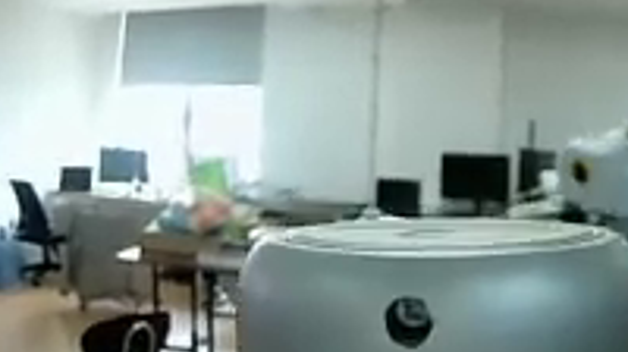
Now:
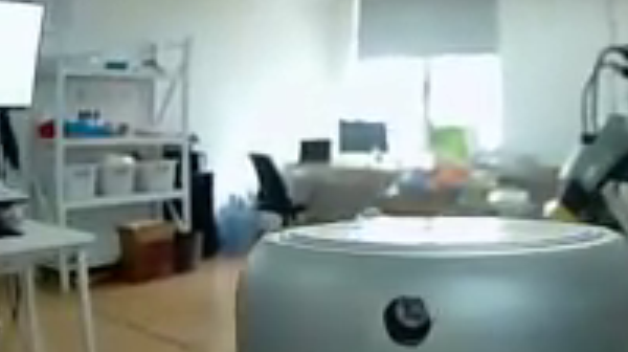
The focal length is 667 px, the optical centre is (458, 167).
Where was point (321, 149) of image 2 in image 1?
[82, 177]
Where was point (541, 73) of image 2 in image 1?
[303, 106]
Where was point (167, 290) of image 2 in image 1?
out of view
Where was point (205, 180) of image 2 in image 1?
out of view
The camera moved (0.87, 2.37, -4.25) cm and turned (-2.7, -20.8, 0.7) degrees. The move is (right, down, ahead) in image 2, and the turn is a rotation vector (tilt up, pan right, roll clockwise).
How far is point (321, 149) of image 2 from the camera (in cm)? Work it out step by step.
Same point in image 1: (82, 177)
Lens distortion: too large to triangulate
Estimated depth ≈ 576.8 cm
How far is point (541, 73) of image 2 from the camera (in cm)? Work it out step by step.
Same point in image 1: (303, 106)
Lens distortion: small
With the camera's turn undone = (303, 106) rotated by (2.7, 20.8, -0.7) degrees = (547, 76)
Parallax in x = 547 − 541 = 6 px, too small to triangulate
Estimated depth ≈ 517.6 cm
